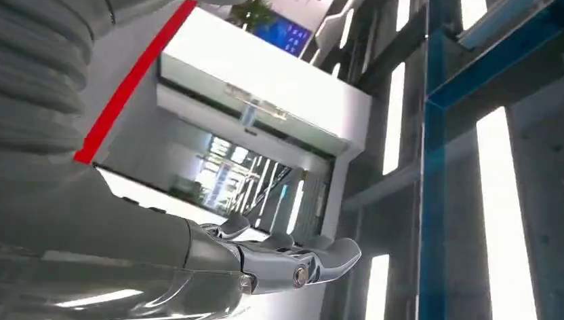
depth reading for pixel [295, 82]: 3.85 metres
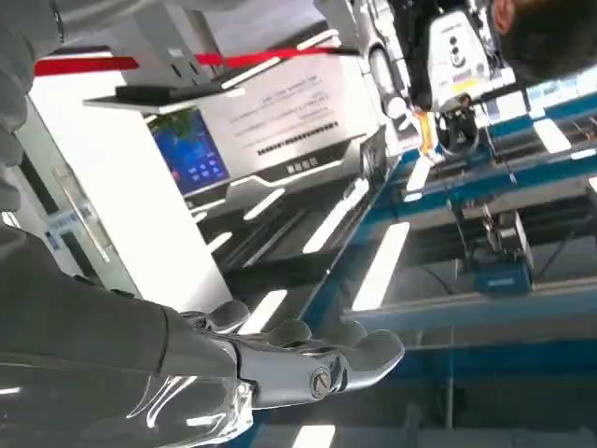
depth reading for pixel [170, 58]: 1.33 metres
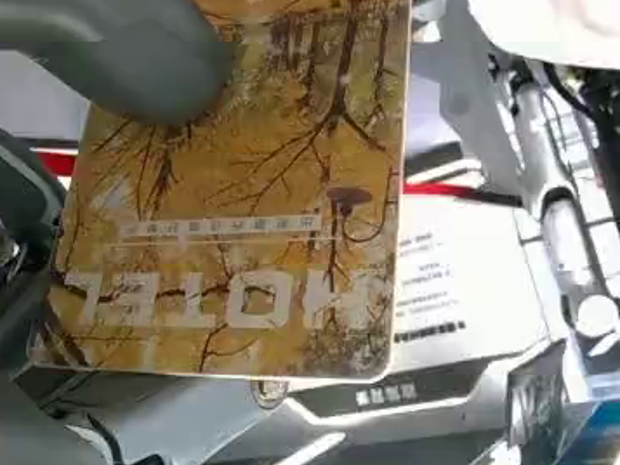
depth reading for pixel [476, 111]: 3.43 metres
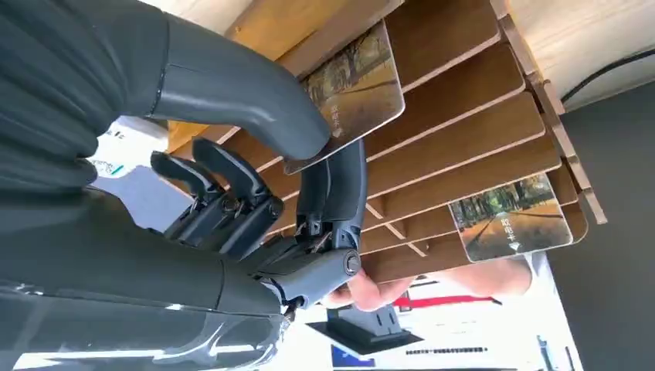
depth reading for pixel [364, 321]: 1.36 metres
